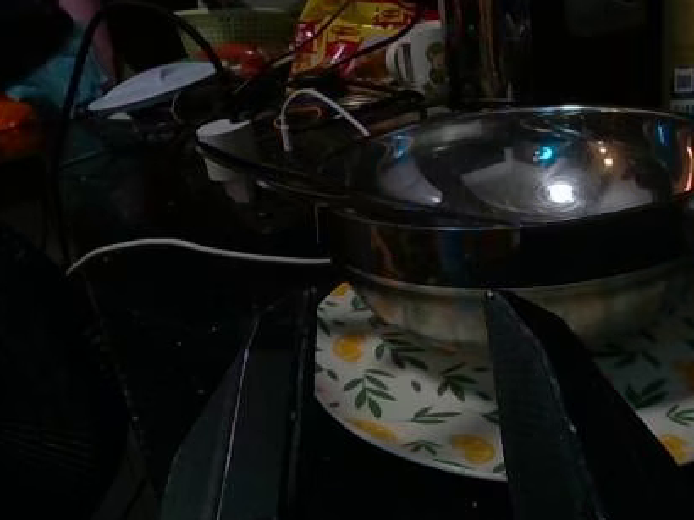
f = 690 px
### The surface at [527, 388] is how far from the camera? Answer in cm.
9.1 cm.

### the depth at the surface at [449, 422]? Answer in cm.
23.7 cm.

### Between the surface at [520, 231] and the surface at [136, 400], which is nearer the lens?
The surface at [520, 231].

### Give me the depth of the surface at [344, 85]. Answer in cm.
70.4 cm.

### Give me the depth of the surface at [478, 390]. Answer in cm.
25.3 cm.

### Quick check: how far is the surface at [344, 85] from the surface at [136, 400]? Answer in cm.
48.4 cm.

